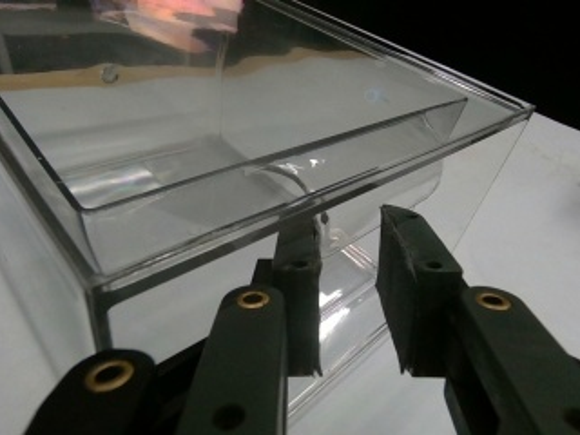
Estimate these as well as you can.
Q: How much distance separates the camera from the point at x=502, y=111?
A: 13.6 cm.
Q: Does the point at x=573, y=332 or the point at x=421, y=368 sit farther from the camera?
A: The point at x=573, y=332.
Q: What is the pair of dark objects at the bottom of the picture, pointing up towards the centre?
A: The jaws of a gripper.
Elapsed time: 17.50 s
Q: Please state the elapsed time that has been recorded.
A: 17.50 s
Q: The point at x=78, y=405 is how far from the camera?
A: 5.0 cm.
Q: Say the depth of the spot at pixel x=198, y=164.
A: 27.9 cm.
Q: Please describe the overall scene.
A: A transparent plastic container with straight edges stands on a pale surface, with a dark gripper positioned in front of it. The upper right corner of the background is black, and pinkish, orange-toned shapes are visible near the top left.
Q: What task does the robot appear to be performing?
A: The gripper appears to be reaching for part of a clear plastic container, possibly to open or close it.
